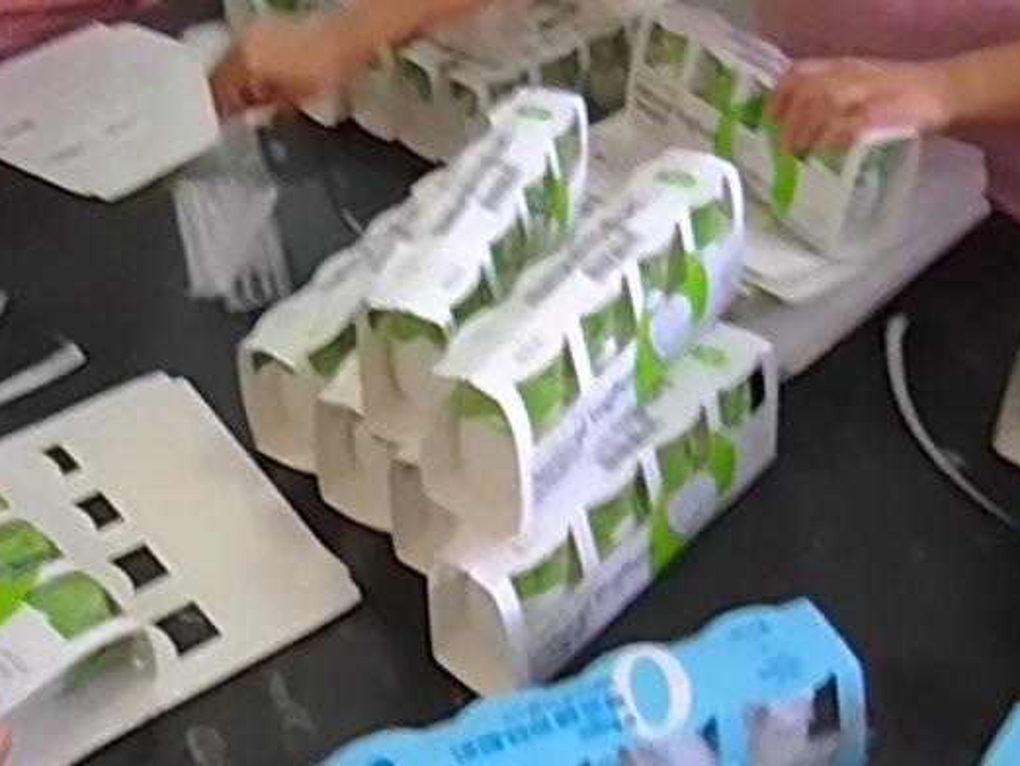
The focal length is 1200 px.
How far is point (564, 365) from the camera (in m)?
0.671
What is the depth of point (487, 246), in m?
0.717
